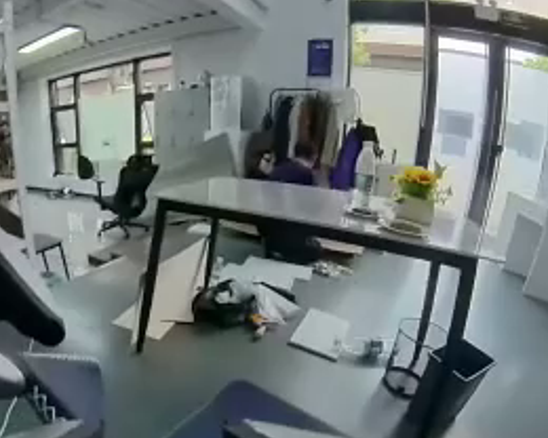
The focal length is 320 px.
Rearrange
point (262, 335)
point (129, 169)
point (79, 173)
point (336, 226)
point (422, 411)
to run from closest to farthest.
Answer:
point (336, 226) → point (422, 411) → point (262, 335) → point (129, 169) → point (79, 173)

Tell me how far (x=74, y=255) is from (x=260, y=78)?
10.285 feet

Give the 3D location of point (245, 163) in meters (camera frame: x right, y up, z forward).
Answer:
(-0.334, 0.694, 3.999)

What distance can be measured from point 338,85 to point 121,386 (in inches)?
150.31

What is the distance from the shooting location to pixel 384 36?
3.79 metres

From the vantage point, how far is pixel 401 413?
3.927ft

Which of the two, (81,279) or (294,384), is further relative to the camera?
(81,279)

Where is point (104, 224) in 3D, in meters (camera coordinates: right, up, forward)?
(-2.151, -0.021, 3.689)

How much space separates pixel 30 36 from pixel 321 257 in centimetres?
483.6

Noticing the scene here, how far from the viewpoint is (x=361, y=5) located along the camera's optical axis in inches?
146.42

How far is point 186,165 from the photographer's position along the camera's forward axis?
13.044ft

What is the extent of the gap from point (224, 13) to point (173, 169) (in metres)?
1.96

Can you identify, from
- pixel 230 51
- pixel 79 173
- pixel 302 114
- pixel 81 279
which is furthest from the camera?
pixel 79 173

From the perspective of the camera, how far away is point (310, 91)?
3.71 m

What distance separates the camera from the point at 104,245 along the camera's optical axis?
3.23 meters

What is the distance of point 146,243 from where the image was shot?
324.8cm

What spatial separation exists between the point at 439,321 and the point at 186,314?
162.3 centimetres

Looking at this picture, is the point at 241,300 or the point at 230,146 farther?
the point at 230,146

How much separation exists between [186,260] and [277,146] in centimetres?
249.8

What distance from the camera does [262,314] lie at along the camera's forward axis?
1660mm

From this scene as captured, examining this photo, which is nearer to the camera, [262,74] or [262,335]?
[262,335]

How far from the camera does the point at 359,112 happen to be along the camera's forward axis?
3657 millimetres

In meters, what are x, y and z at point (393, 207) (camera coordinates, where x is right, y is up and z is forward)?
(0.435, 0.047, 1.215)
